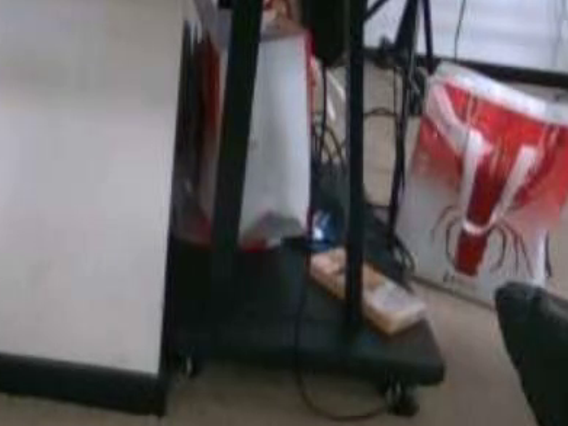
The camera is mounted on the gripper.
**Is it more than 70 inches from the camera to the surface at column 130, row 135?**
Nope

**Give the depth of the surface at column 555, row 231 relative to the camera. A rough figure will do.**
About 72 inches

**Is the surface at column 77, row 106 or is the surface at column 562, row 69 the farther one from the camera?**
The surface at column 562, row 69

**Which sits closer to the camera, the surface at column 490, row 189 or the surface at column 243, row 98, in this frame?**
The surface at column 243, row 98

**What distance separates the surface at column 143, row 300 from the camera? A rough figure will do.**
About 36 inches

